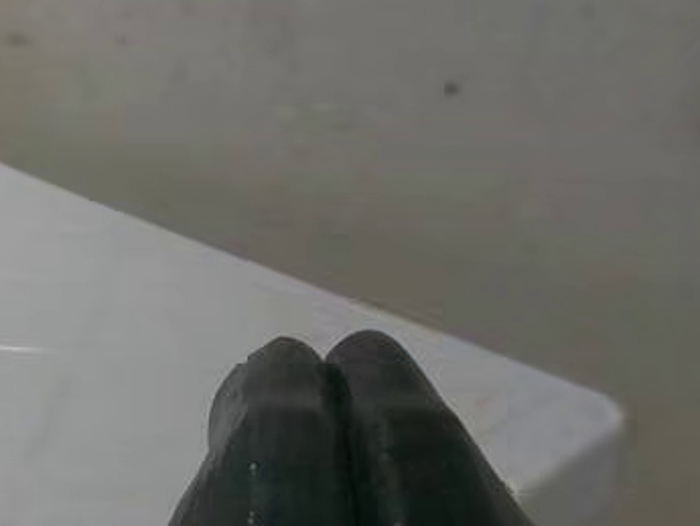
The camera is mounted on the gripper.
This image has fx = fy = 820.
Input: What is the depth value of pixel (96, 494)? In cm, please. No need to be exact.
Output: About 29 cm.
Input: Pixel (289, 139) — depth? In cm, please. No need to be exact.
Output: It's 69 cm away.
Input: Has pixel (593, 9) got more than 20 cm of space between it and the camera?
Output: Yes
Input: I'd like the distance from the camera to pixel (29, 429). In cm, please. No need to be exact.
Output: About 33 cm from the camera.
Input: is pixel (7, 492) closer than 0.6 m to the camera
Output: Yes
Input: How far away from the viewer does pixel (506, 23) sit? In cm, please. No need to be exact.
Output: About 50 cm from the camera.
